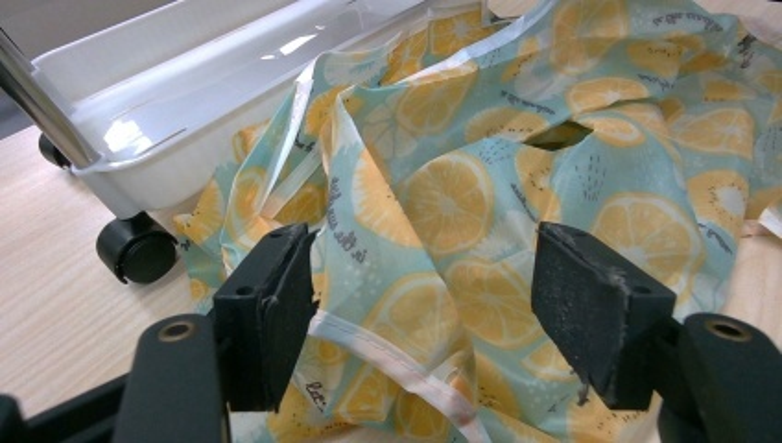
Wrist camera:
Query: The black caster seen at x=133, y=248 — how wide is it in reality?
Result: About 4.0 cm
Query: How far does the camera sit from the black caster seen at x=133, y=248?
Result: About 21.2 cm
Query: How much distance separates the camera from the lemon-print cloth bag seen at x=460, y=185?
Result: About 17.7 cm
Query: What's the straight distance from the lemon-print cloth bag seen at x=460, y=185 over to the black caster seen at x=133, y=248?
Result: About 17.4 cm
